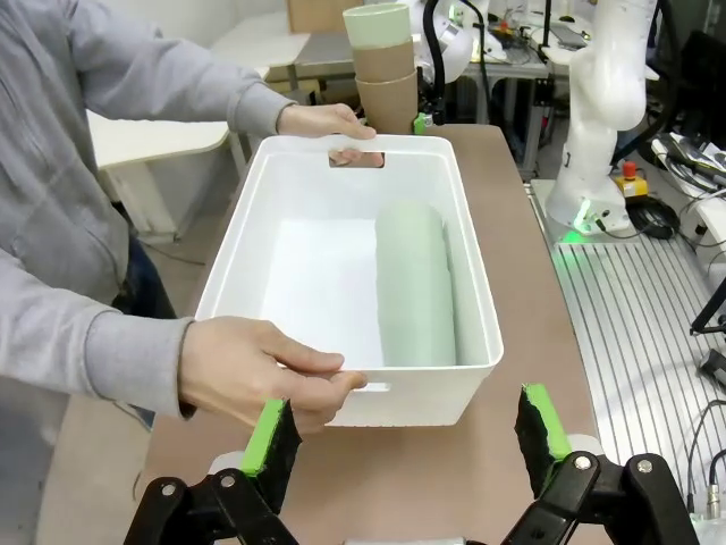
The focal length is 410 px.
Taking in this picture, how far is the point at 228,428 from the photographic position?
0.504 meters

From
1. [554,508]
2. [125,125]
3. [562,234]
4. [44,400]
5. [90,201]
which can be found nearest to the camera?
[554,508]

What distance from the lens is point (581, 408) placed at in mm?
489

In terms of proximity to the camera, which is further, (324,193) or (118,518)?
(118,518)

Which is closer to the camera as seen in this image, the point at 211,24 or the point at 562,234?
the point at 562,234

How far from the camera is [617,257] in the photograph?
828mm

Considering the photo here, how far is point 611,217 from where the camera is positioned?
0.851 metres

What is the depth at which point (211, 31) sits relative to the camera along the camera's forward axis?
91.99 inches

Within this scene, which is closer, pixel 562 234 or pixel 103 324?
pixel 103 324

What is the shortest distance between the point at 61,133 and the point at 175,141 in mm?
717

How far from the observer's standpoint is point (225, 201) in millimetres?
2401

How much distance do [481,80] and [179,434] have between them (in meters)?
1.881

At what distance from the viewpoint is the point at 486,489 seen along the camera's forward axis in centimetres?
43.6

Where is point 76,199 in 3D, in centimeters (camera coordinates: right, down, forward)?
(-42.1, -13.5, 46.8)

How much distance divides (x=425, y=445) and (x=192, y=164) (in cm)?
235.2

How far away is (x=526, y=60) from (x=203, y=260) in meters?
1.966

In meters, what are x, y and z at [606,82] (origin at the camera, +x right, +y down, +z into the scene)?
(0.422, -0.381, 0.585)

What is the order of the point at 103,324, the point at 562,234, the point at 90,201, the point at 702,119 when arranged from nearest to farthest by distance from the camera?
the point at 103,324 → the point at 90,201 → the point at 562,234 → the point at 702,119

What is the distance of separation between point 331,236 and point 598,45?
1.952 feet

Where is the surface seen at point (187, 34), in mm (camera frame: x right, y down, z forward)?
(-1152, -1624, 2027)

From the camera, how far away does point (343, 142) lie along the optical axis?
496 millimetres

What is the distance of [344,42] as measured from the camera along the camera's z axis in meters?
1.765

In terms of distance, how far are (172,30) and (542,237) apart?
7.754 feet
